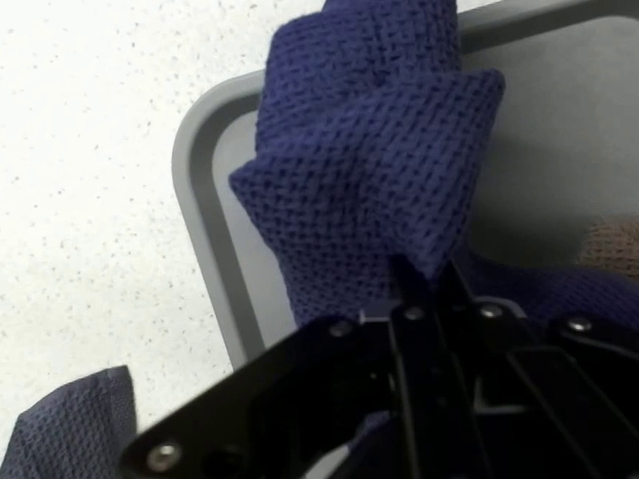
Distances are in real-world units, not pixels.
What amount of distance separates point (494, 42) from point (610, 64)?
0.062m

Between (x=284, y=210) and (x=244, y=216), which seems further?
(x=244, y=216)

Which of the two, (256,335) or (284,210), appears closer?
(284,210)

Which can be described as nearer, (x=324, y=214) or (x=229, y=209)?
(x=324, y=214)

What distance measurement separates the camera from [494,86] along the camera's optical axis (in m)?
0.143

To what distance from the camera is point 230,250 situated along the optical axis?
342mm

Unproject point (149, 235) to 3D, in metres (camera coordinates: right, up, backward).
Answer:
(-0.113, 0.002, -0.355)

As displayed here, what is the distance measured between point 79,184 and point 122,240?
0.046 meters

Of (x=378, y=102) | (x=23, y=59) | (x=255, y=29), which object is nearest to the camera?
(x=378, y=102)

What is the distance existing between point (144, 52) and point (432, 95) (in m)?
0.238

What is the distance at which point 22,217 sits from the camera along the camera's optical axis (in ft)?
1.204

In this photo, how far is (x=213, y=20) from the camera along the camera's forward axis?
0.309 meters

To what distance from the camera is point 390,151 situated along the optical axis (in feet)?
0.462

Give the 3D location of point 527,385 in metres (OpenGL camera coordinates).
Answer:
(0.036, -0.025, -0.093)

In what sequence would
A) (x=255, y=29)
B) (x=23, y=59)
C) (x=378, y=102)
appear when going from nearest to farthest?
(x=378, y=102)
(x=255, y=29)
(x=23, y=59)

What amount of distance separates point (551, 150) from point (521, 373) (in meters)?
0.232

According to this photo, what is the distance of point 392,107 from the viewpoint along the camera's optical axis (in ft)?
0.461

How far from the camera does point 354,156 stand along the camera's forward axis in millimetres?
141

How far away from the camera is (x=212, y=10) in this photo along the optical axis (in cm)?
30.7

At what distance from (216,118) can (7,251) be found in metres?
0.189

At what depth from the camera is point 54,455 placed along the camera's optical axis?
1.171 feet

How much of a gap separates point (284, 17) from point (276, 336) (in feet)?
0.653

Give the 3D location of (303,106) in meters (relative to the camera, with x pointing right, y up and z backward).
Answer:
(-0.005, 0.038, -0.149)
